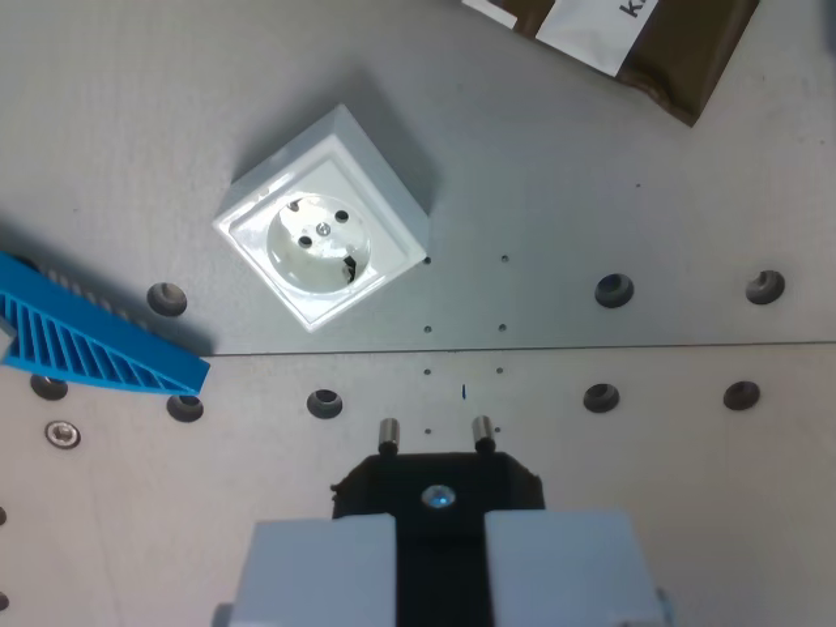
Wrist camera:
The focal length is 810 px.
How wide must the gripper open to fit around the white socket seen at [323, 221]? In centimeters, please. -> The white socket seen at [323, 221]: about 7.0 centimeters.
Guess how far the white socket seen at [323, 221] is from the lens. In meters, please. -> 0.321 meters from the camera.
